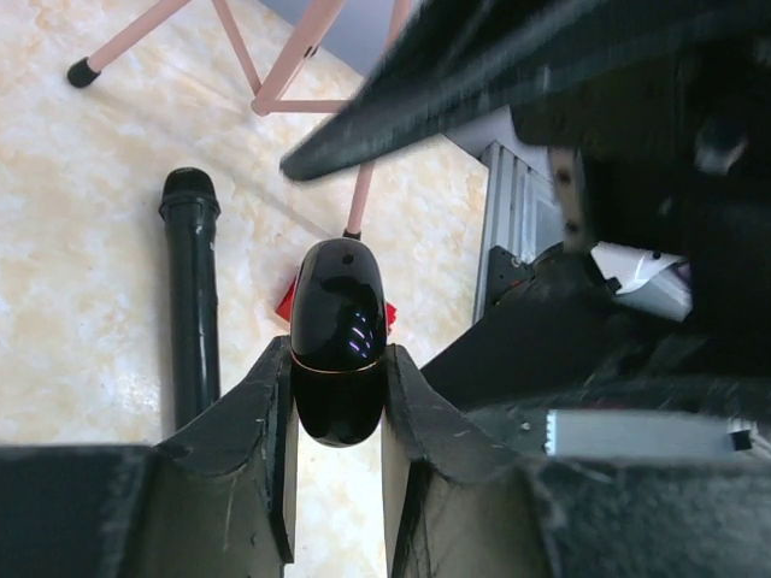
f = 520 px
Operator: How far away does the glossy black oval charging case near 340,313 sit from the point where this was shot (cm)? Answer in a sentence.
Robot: The glossy black oval charging case near 340,313 sits about 11.5cm away.
